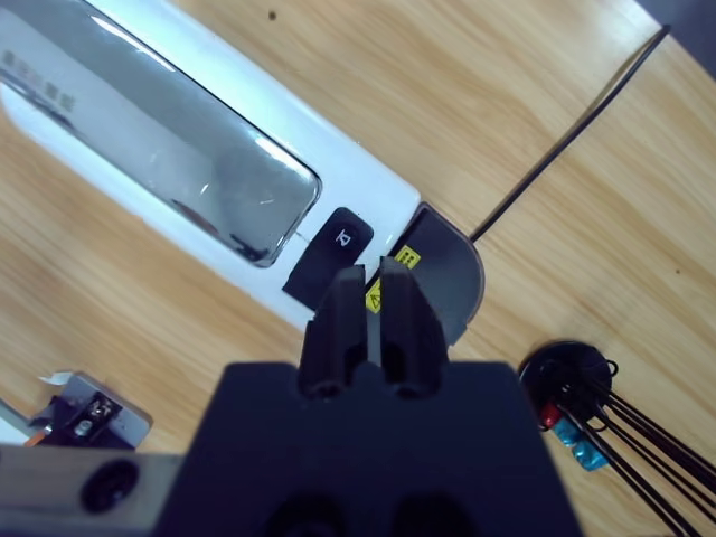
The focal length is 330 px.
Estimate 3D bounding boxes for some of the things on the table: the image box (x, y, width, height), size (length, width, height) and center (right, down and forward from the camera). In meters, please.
- blue plastic wrapper: [553, 418, 54, 54], [0.021, 0.015, 0.103], [0.217, 0.170, 0.336] m

